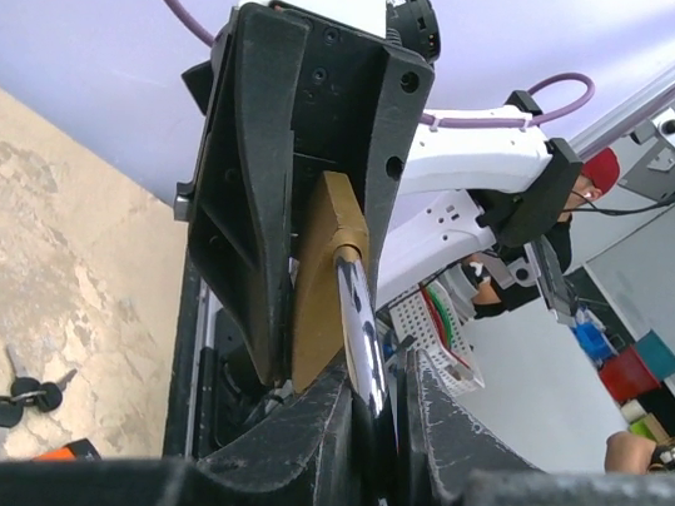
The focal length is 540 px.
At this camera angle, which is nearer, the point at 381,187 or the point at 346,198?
the point at 346,198

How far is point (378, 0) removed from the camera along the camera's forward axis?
21.4 centimetres

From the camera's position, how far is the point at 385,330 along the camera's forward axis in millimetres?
1086

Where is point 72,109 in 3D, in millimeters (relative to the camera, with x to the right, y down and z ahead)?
(-326, -178, 725)

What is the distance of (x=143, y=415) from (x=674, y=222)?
3262 mm

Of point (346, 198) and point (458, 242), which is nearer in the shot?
point (346, 198)

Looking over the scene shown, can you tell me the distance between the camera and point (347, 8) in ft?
0.68

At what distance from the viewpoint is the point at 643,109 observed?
0.78 meters

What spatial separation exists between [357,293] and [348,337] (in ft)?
0.04

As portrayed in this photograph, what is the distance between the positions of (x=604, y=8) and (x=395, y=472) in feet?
2.60

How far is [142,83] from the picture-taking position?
713 mm

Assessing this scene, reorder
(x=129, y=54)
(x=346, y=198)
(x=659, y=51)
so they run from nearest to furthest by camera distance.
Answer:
(x=346, y=198) → (x=129, y=54) → (x=659, y=51)

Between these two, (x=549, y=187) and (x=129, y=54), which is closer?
(x=549, y=187)

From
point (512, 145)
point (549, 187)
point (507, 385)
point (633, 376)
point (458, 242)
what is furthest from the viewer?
point (507, 385)

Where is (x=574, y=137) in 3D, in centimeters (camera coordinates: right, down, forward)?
(37.7, -18.5, 82.1)

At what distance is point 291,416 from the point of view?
94mm

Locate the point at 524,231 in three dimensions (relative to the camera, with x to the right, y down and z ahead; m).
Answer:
(0.184, -0.022, 0.513)

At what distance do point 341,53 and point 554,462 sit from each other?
2709mm

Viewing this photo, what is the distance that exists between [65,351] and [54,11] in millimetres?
393

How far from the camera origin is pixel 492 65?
0.74 meters

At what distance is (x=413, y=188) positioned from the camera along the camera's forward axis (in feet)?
1.36

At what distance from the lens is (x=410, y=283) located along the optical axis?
1.834 ft

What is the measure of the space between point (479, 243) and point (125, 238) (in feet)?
1.33
